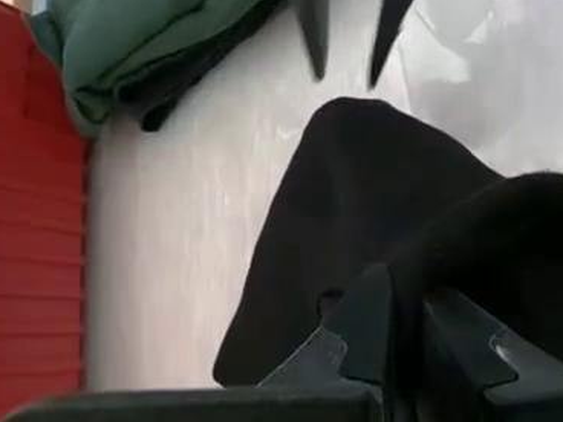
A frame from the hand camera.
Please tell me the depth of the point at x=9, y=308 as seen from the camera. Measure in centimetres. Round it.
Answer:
45
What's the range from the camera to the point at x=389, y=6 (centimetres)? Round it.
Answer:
25
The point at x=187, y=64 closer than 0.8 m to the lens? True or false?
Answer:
true
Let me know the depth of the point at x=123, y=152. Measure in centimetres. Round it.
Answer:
54
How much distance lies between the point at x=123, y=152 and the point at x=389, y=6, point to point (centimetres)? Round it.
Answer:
37
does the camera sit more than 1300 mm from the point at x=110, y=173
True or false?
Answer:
false
